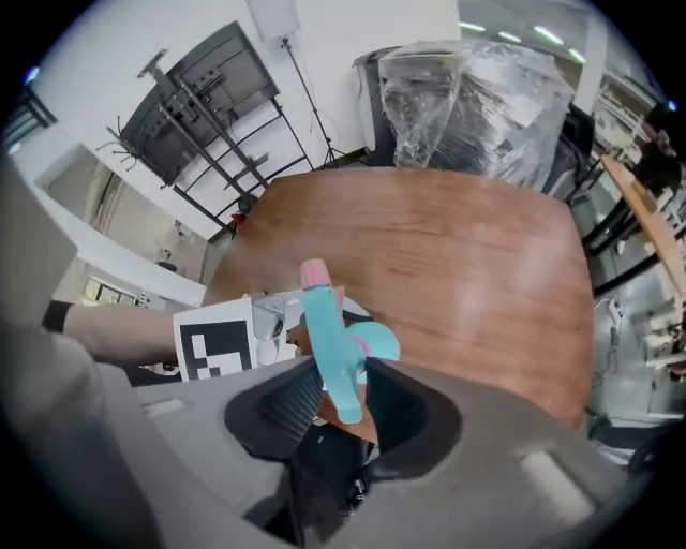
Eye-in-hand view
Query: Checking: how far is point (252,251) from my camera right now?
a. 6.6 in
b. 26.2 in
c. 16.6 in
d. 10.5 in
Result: c
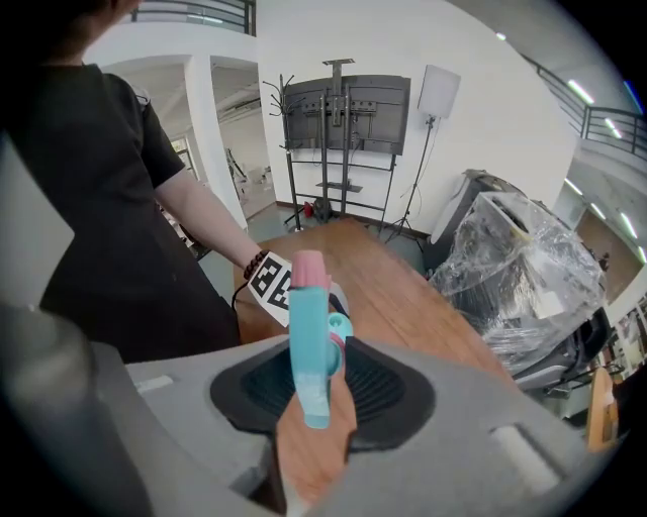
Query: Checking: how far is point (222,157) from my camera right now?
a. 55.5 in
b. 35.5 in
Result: a
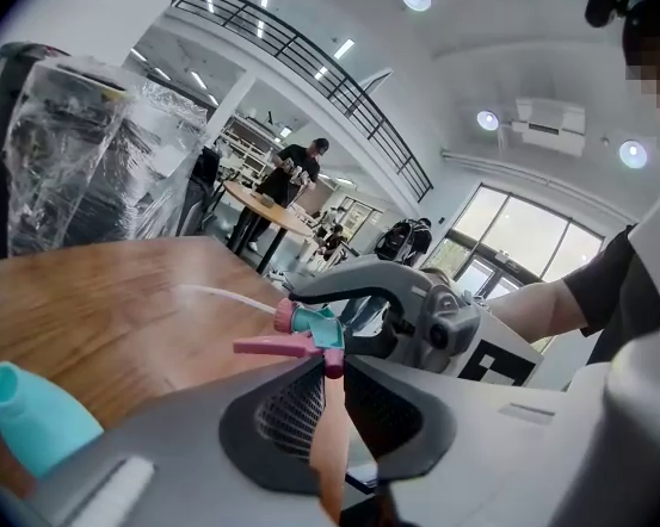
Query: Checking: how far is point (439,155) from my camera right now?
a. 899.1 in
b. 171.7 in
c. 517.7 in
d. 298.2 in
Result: b
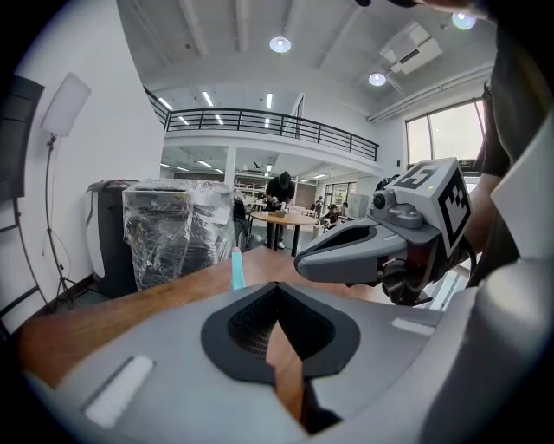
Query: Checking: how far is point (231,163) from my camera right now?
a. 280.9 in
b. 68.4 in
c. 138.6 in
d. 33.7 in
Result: c
